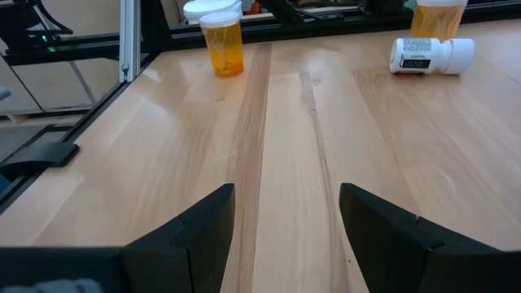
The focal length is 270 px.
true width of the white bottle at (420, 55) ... 3.2 centimeters
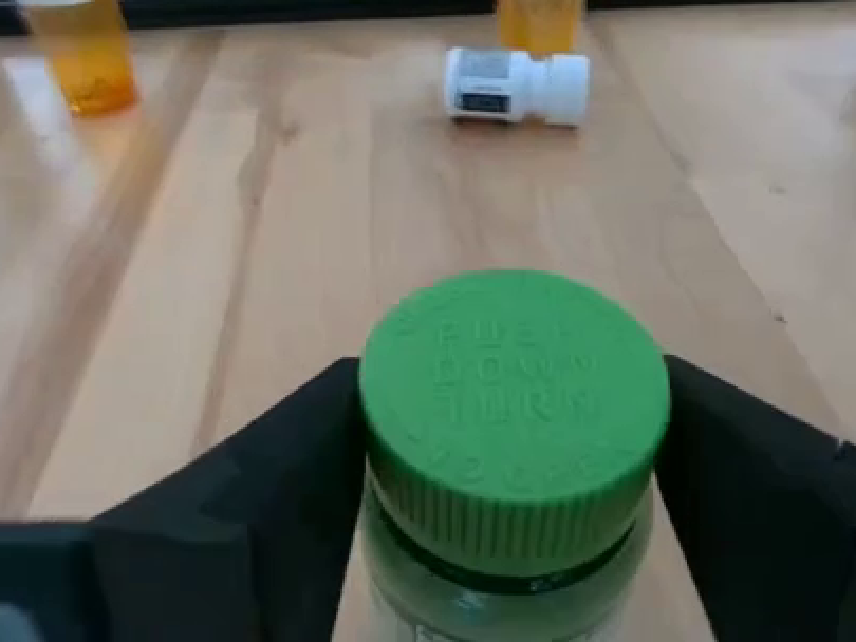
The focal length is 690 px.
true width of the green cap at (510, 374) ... 3.8 centimeters
